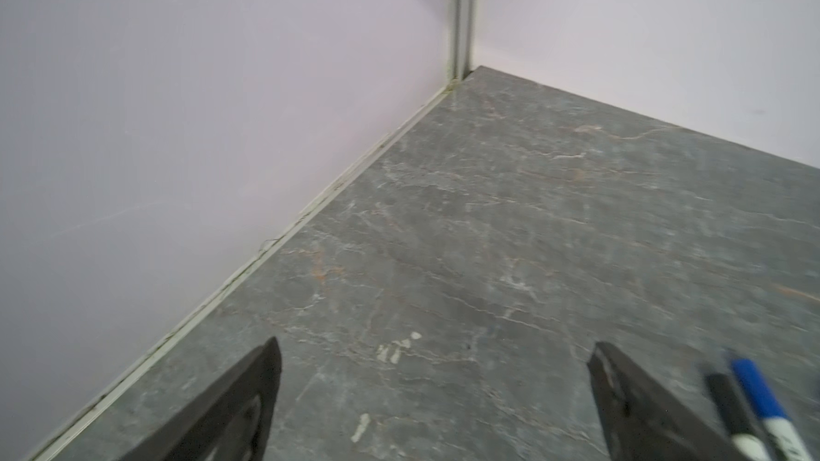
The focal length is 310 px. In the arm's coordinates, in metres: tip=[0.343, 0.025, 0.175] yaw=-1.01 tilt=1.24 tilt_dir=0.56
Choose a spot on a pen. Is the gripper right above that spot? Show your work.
Pen: pixel (792, 450)
Spot straight below the gripper: (426, 449)
Error right in the image ~ 0.230 m
Error up in the image ~ -0.006 m
Image right, in the arm's axes = (cos(yaw), sin(yaw)) = (cos(-1.01), sin(-1.01)) = (0.532, -0.847)
Image up, in the arm's axes = (-sin(yaw), cos(yaw)) = (0.847, 0.532)
Move = error right * image right + error up * image up = 0.230 * (0.532, -0.847) + (-0.006) * (0.847, 0.532) = (0.117, -0.198) m
New position = tip + move = (0.343, 0.025) + (0.117, -0.198) = (0.460, -0.173) m
Distance to move = sqrt(0.117**2 + (-0.198)**2) = 0.230 m
Lined up (within 0.02 m)? 0.230 >= 0.02, so no
